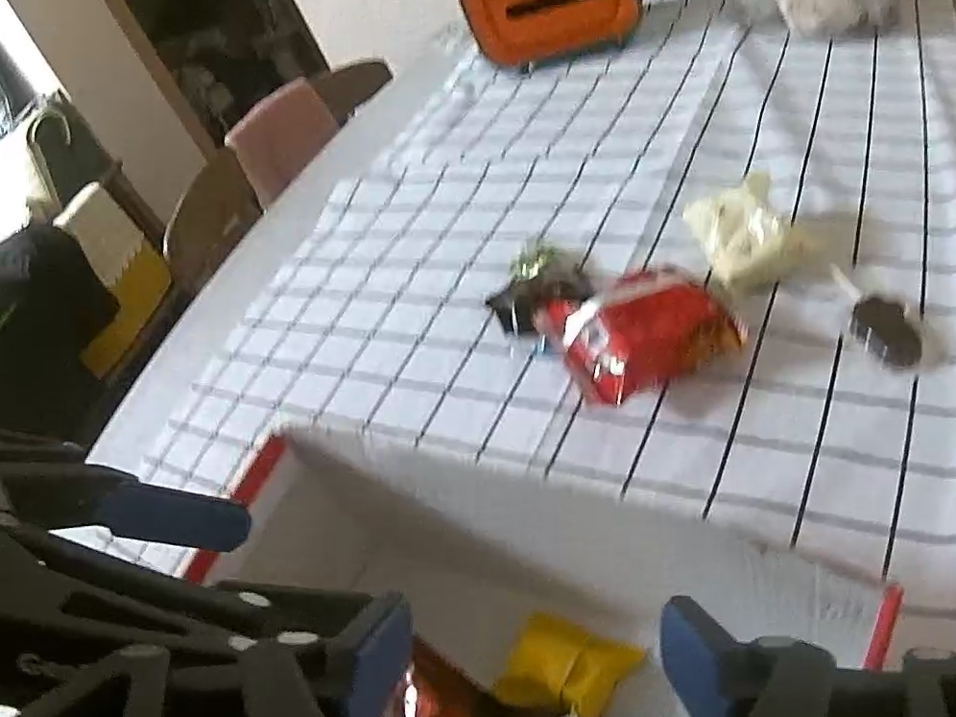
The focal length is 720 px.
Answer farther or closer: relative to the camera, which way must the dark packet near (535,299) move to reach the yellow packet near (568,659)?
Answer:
closer
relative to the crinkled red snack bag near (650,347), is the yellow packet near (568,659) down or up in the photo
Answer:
down
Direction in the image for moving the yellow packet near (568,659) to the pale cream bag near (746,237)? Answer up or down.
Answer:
up
